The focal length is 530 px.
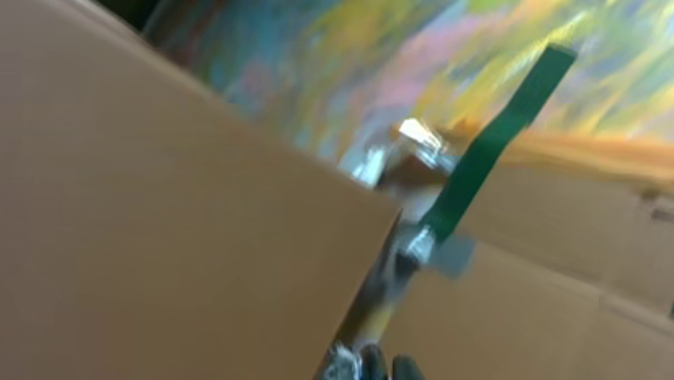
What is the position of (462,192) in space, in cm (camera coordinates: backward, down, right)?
(-62.6, 0.3, 15.1)

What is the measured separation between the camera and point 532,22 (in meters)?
0.65

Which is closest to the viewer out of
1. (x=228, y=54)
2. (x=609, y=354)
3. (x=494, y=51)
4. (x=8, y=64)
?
(x=8, y=64)

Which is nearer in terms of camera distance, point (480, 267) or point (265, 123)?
point (480, 267)

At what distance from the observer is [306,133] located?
965 mm

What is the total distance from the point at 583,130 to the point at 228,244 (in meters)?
0.37

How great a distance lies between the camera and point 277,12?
131.7 cm

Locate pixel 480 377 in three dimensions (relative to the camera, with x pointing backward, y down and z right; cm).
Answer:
(-50.5, 18.2, 13.9)

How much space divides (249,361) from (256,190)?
0.561 ft

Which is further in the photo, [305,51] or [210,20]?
[210,20]

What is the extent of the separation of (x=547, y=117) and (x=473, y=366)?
0.28 m

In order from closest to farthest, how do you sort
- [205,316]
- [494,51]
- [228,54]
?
[205,316] < [494,51] < [228,54]

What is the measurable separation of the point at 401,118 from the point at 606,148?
1.089 ft

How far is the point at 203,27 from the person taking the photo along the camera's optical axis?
66.64 inches

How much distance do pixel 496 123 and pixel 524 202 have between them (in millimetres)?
122

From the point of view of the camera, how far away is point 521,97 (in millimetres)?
619

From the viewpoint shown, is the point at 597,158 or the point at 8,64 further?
the point at 597,158

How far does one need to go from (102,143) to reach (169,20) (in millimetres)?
1772

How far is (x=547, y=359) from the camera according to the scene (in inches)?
18.24

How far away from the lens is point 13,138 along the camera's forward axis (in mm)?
385

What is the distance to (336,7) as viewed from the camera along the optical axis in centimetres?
109.5

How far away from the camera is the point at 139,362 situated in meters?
0.47

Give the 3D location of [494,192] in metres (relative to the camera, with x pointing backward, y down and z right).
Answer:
(-0.587, 0.003, 0.179)
